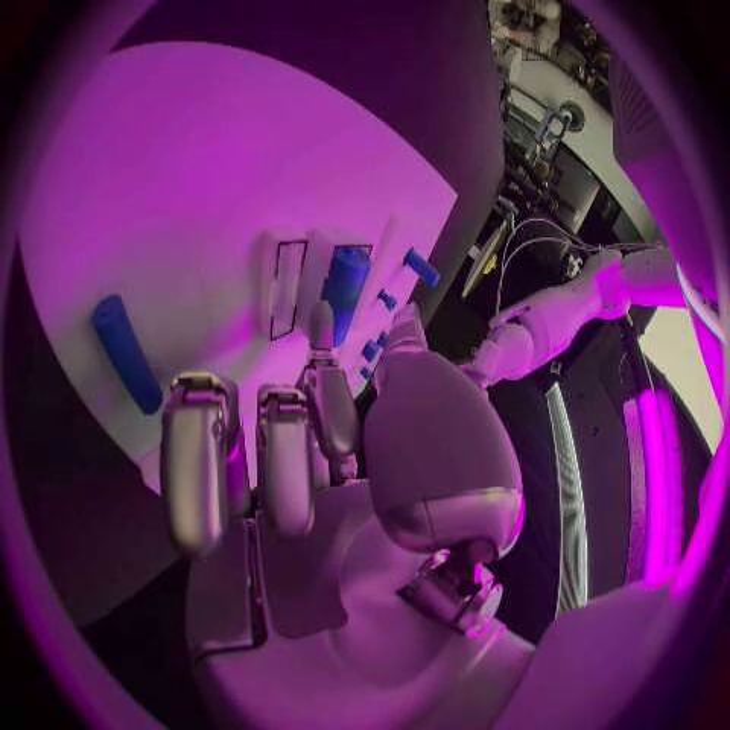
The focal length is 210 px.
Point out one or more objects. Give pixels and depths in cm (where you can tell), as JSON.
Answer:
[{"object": "long blue peg", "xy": [125, 355]}, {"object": "blue cylinder", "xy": [344, 291], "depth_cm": 13.0}]

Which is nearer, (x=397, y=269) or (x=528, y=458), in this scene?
(x=397, y=269)

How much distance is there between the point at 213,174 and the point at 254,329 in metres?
0.08

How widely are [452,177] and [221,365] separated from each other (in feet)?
0.98

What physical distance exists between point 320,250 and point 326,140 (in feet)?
0.17

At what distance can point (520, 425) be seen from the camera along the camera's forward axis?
5.073 feet

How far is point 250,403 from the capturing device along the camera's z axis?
0.16 metres

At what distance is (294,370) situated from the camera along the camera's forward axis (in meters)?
0.19

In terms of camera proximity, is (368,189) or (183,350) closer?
(183,350)

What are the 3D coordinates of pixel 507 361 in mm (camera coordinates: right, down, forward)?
(267, -3, 320)

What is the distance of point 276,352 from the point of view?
0.15 m

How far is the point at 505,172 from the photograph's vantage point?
1.297 feet

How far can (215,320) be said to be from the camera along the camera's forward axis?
9.6 centimetres

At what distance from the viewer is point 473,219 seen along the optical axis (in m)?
0.40

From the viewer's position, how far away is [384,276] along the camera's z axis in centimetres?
21.6

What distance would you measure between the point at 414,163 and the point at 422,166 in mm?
15

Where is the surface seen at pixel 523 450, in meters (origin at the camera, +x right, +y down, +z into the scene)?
(1.404, 0.605, 1.381)
